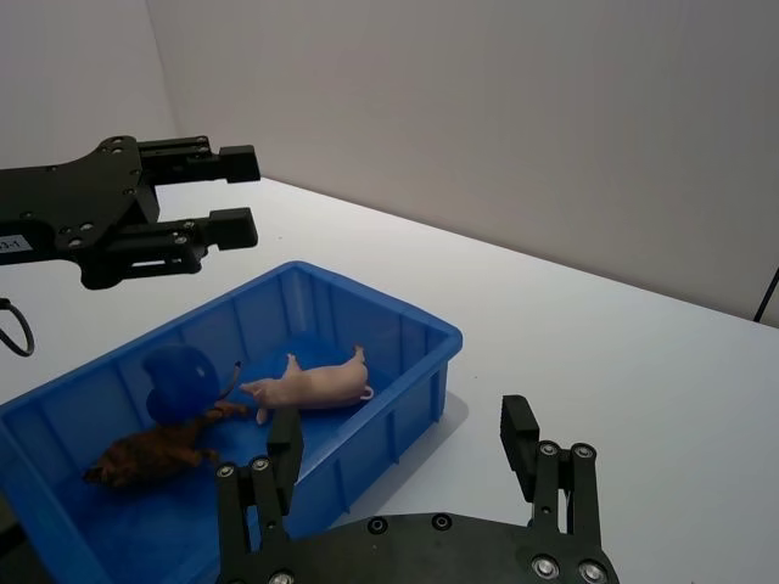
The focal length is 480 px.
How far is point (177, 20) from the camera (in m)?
0.77
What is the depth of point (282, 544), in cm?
11.3
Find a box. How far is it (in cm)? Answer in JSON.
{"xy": [99, 413], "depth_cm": 31.5}
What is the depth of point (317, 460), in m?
0.25
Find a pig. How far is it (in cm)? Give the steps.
Pixel: (336, 386)
Edge pixels: (250, 394), (366, 369)
Apparent span = sqrt((366 - 250)**2 + (394 - 369)**2) = 119 px
Actual span ~ 8.6 cm
Distance from the camera = focal length * actual span / apparent span = 480 * 8.6 / 119 = 34.7 cm
